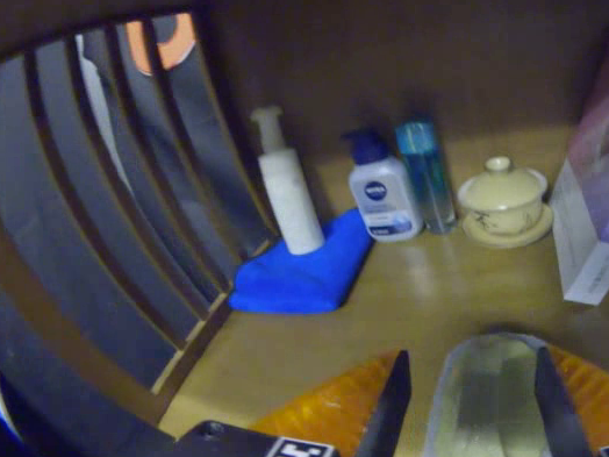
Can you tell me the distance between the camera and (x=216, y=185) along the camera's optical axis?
1.413ft

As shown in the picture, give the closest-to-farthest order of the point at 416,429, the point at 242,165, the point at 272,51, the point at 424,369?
the point at 416,429, the point at 424,369, the point at 272,51, the point at 242,165

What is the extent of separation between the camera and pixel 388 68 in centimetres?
32.6

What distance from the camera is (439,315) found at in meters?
0.279

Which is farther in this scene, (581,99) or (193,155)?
(193,155)

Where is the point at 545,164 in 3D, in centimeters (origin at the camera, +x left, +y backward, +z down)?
(-23.6, -31.0, -7.4)

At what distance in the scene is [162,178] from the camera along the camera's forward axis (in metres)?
0.355

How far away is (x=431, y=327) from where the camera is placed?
271 mm

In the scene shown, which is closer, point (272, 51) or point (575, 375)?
point (575, 375)

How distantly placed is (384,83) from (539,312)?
0.280 meters

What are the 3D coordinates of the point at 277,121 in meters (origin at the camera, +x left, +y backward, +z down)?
(0.038, -0.403, -0.130)

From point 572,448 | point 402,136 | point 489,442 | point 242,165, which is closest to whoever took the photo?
point 572,448

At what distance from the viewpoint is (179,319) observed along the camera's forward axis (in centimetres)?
35.7

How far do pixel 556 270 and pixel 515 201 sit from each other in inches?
3.03

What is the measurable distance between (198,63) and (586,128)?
1.390 ft

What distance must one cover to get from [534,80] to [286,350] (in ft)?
1.180

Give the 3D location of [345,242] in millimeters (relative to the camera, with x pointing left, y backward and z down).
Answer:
(-45, -405, 17)

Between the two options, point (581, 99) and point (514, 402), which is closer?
point (514, 402)

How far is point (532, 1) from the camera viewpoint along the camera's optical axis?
8.75 inches

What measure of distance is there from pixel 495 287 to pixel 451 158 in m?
0.163

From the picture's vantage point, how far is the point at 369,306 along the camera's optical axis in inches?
12.87

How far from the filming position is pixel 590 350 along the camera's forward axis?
0.178 m

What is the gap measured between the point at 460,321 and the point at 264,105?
0.332 m
